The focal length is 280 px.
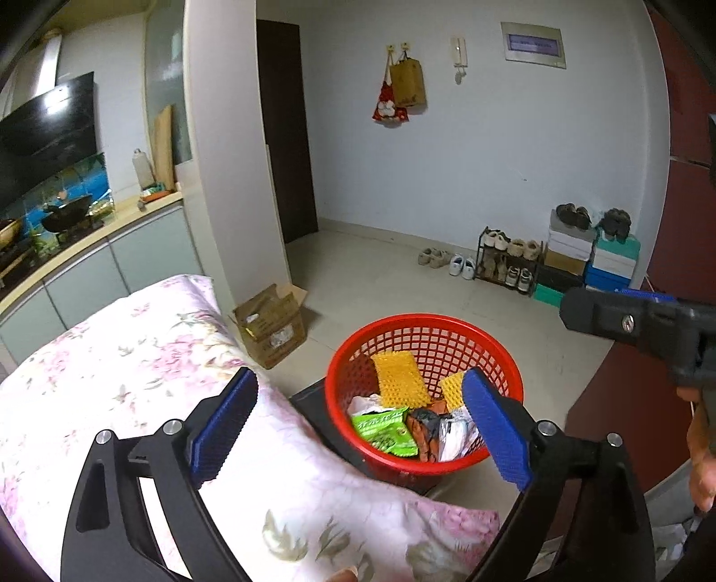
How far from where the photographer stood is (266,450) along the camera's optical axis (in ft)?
0.604

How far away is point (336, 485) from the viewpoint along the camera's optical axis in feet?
0.538

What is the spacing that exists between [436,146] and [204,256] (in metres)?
1.538

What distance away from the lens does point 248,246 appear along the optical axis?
106.7cm

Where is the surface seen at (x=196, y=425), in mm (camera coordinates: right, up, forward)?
(-48, -38, 66)

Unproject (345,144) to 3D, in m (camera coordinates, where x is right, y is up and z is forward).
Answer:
(-0.099, 1.214, 1.962)

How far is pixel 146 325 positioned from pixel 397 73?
1.890m

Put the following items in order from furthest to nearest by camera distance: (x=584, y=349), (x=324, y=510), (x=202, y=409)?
(x=584, y=349), (x=324, y=510), (x=202, y=409)

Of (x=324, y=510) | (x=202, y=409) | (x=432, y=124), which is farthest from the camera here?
(x=432, y=124)

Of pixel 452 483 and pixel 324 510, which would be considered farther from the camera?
pixel 452 483

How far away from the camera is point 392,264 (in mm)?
1861

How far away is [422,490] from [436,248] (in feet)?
6.126

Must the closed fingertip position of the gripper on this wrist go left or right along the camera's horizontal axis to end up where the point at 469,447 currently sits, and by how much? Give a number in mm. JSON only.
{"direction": "right", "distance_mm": 112}

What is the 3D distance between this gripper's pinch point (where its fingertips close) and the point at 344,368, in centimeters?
17.5

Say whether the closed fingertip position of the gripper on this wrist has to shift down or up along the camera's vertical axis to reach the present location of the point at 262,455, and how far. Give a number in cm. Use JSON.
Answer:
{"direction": "down", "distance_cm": 8.8}

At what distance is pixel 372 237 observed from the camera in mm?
2277

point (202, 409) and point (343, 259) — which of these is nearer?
point (202, 409)

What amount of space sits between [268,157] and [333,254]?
3.642 ft

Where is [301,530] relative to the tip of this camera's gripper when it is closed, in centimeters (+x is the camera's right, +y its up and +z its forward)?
(-3.8, -12.0, 0.1)

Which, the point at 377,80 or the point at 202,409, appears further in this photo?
the point at 377,80

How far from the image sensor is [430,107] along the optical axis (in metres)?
1.442

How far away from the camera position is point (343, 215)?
2.373m

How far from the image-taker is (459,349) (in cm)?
33.4

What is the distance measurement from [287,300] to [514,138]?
5.138 ft

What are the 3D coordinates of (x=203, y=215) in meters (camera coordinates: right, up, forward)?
(-0.593, 0.313, 0.907)

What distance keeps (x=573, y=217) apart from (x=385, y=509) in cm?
158.1

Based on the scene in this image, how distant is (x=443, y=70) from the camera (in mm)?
1236
